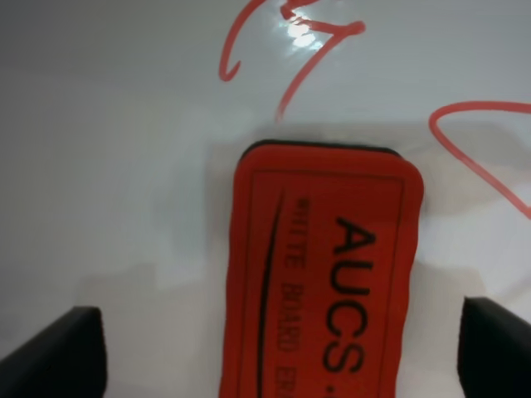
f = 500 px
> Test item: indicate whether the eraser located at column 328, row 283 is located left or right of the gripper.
right
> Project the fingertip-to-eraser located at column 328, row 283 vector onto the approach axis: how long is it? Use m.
0.039 m
